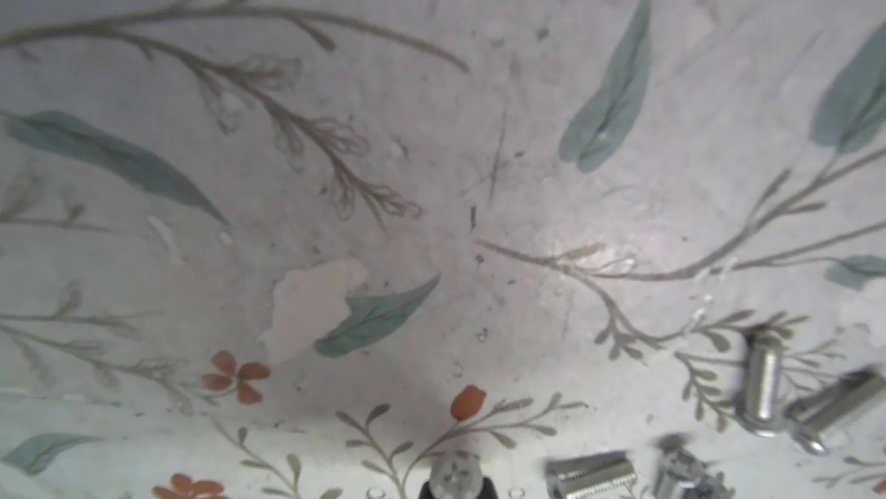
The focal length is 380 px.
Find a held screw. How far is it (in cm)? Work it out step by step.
Pixel: (454, 479)
Endpoints: (429, 480), (483, 480)
Size in pixels = 483 − 429 = 54 px
Real size ≈ 1.4 cm
Distance from the camera = focal length × real size ÷ size in pixels = 380 × 1.4 ÷ 54 = 9.9 cm
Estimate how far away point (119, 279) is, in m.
0.076
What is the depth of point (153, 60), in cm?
5.9
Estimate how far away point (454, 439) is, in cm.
9.8
